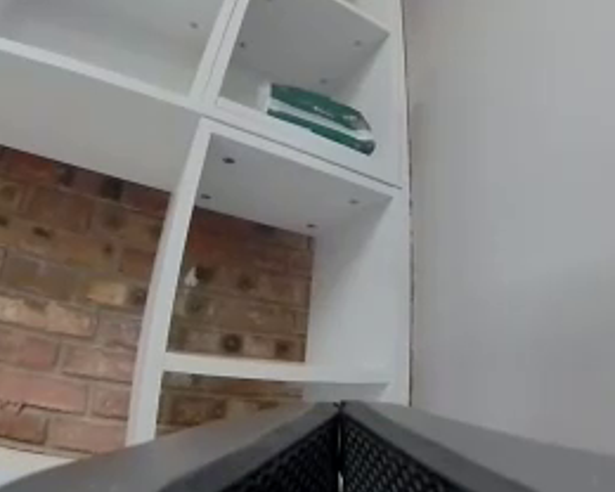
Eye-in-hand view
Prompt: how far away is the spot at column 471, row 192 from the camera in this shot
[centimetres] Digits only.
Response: 78.4

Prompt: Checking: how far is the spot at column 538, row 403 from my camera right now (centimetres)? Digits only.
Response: 54.6

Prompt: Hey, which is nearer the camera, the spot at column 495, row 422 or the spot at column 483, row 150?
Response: spot at column 495, row 422

